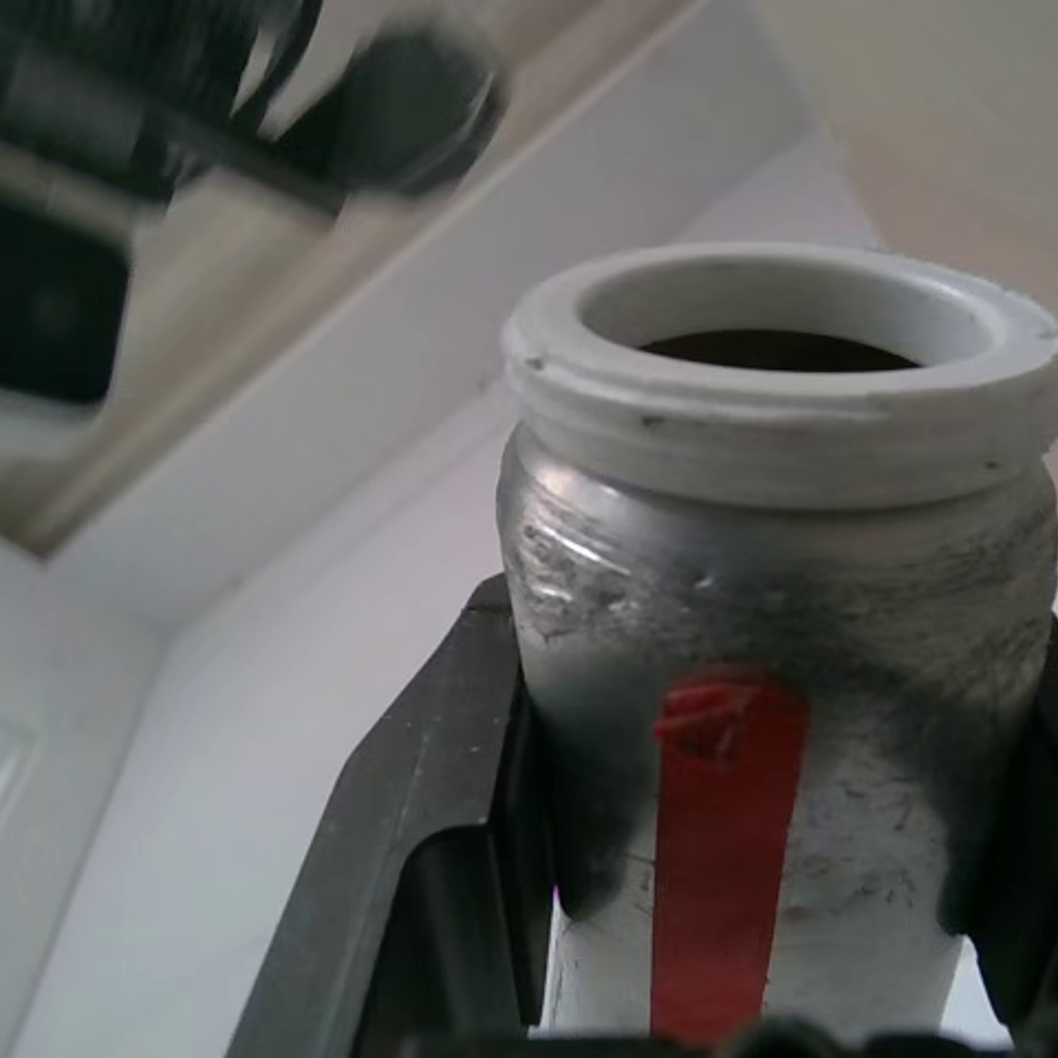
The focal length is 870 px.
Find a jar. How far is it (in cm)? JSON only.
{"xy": [774, 664], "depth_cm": 5.7}
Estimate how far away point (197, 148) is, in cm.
14.9
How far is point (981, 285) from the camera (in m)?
0.066
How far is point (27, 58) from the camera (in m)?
0.132
